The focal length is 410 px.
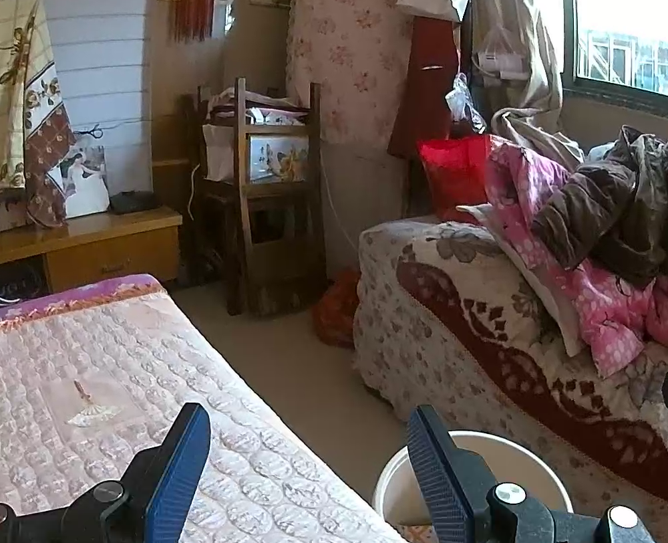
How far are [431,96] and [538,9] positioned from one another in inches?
25.53

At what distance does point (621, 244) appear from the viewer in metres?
0.638

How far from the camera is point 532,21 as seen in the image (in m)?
1.261

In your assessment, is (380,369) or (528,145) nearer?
(380,369)

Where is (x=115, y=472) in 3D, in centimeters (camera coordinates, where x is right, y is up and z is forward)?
(-20.7, -18.6, 31.6)

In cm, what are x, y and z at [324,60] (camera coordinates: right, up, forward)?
(-2.6, 89.8, 158.9)

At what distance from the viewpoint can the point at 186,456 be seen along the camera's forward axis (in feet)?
0.291

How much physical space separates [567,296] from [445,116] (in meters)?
0.858

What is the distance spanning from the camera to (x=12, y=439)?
32.1 cm

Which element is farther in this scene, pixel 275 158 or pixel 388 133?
pixel 388 133

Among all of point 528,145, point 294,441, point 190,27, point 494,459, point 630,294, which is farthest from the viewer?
point 190,27

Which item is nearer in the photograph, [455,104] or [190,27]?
[455,104]

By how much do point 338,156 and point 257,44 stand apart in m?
0.714

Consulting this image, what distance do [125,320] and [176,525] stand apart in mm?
603

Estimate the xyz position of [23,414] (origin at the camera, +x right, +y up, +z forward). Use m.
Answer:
(-0.366, -0.159, 0.362)

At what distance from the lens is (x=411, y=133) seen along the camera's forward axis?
1562mm

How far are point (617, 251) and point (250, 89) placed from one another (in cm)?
166.8

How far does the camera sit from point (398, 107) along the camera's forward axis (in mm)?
1635

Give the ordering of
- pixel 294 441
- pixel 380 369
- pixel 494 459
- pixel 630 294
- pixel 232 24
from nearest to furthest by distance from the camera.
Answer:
pixel 294 441
pixel 494 459
pixel 630 294
pixel 380 369
pixel 232 24

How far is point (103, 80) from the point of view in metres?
1.371

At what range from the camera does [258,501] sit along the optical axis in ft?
1.025

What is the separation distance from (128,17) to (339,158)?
1.113 metres

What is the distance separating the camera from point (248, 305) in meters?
1.523
